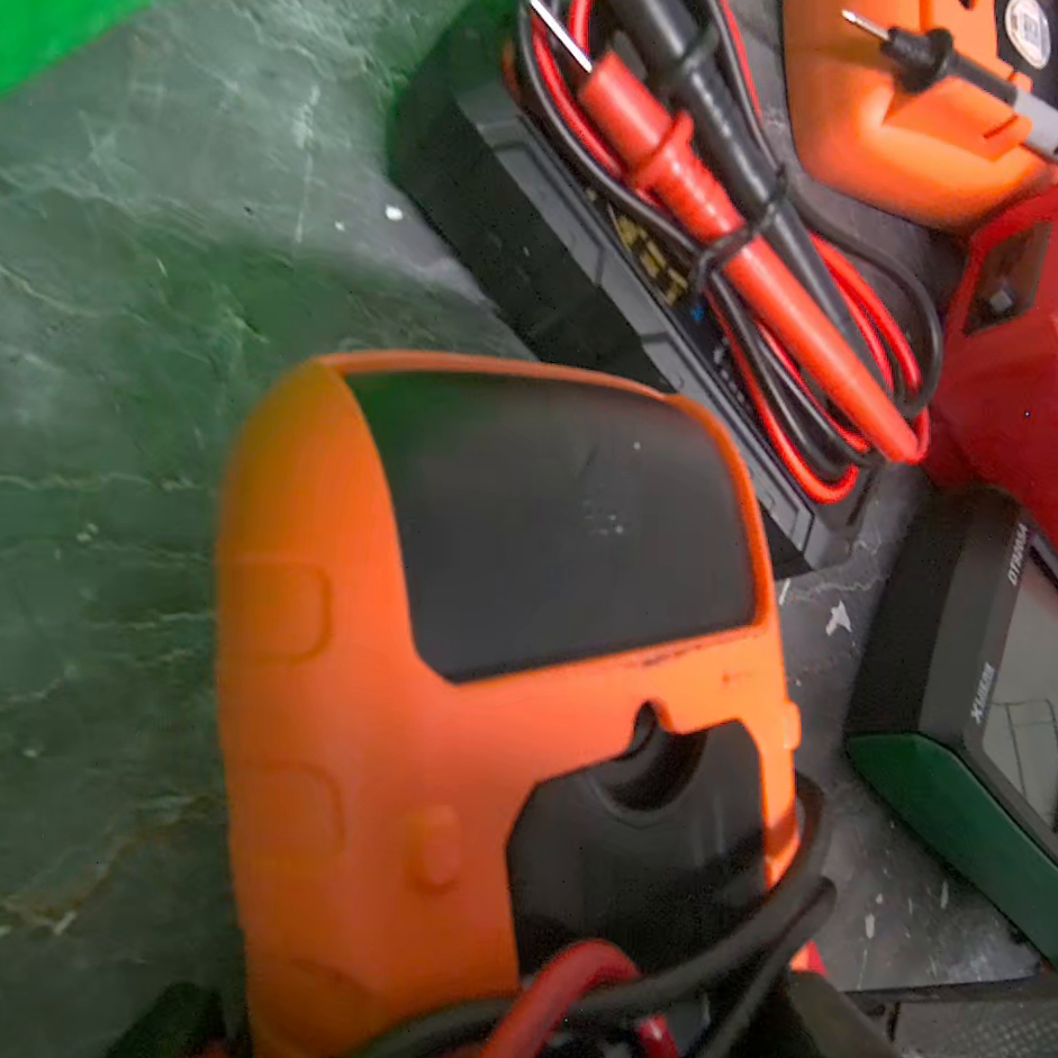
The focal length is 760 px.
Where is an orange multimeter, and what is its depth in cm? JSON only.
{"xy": [507, 713], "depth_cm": 7.3}
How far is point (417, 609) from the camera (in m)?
0.070
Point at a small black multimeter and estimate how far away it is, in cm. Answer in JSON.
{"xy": [1016, 741], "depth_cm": 17.7}
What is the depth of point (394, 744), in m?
0.068
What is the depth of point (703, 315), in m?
0.138
